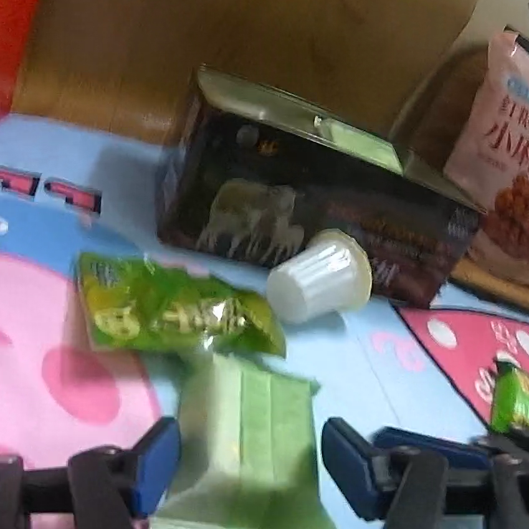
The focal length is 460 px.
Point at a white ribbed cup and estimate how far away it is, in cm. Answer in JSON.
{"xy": [318, 278], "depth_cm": 23.2}
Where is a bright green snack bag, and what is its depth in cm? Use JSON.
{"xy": [180, 314], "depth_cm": 19.0}
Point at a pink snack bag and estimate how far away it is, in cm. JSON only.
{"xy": [527, 162], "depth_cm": 38.8}
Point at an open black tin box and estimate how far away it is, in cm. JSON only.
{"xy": [310, 209], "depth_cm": 25.4}
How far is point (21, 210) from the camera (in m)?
0.223
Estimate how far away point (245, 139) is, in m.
0.221
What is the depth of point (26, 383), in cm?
15.3
